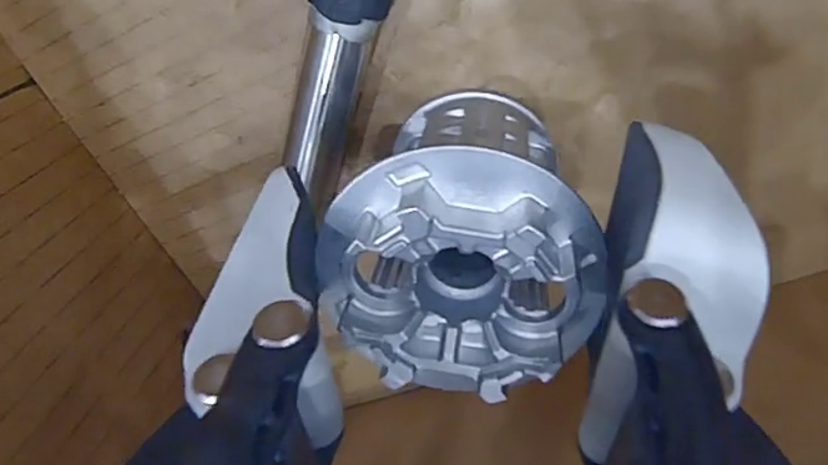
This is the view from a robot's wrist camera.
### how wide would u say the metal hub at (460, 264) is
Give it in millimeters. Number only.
53

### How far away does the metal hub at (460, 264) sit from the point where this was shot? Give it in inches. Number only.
5

